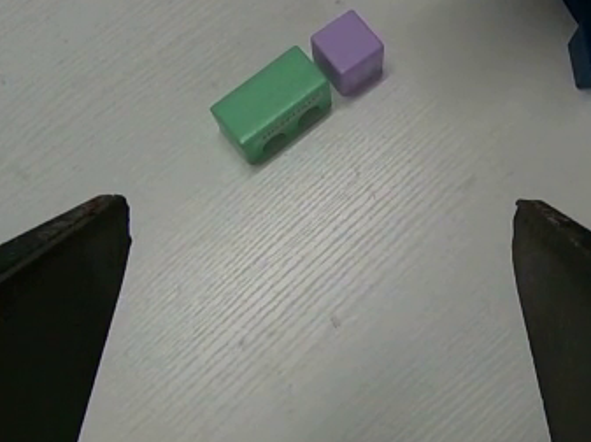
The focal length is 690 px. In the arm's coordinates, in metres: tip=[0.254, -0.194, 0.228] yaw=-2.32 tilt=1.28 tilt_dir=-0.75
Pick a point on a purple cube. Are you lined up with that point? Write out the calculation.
Purple cube: at (348, 51)
Spot straight below the gripper: (332, 332)
Error right in the image ≈ 0.007 m
Error up in the image ≈ 0.143 m
Image right, in the arm's axes = (cos(yaw), sin(yaw)) = (cos(-2.32), sin(-2.32)) = (-0.681, -0.732)
Image up, in the arm's axes = (-sin(yaw), cos(yaw)) = (0.732, -0.681)
Move = error right × image right + error up × image up = 0.007 × (-0.681, -0.732) + 0.143 × (0.732, -0.681) = (0.100, -0.103) m
Target = tip + move = (0.254, -0.194) + (0.100, -0.103) = (0.354, -0.297) m
Length of the move = √(0.100² + (-0.103)²) = 0.144 m
Lined up (within 0.02 m)? 0.144 ≥ 0.02, so no
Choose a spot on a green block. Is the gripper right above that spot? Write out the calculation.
Green block: at (274, 107)
Spot straight below the gripper: (332, 332)
Error right in the image ≈ -0.032 m
Error up in the image ≈ 0.111 m
Image right, in the arm's axes = (cos(yaw), sin(yaw)) = (cos(-2.32), sin(-2.32)) = (-0.681, -0.732)
Image up, in the arm's axes = (-sin(yaw), cos(yaw)) = (0.732, -0.681)
Move = error right × image right + error up × image up = -0.032 × (-0.681, -0.732) + 0.111 × (0.732, -0.681) = (0.103, -0.052) m
Target = tip + move = (0.254, -0.194) + (0.103, -0.052) = (0.357, -0.246) m
Length of the move = √(0.103² + (-0.052)²) = 0.115 m
Lined up (within 0.02 m)? 0.115 ≥ 0.02, so no
